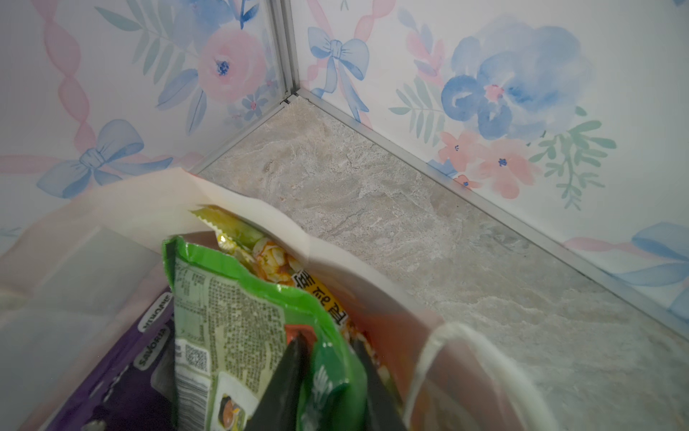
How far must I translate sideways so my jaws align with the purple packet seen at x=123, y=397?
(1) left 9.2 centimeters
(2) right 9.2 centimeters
1
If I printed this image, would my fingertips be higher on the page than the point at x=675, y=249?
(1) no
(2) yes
1
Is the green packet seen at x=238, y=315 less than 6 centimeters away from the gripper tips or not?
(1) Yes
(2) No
1
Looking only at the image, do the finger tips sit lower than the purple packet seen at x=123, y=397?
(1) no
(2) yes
1
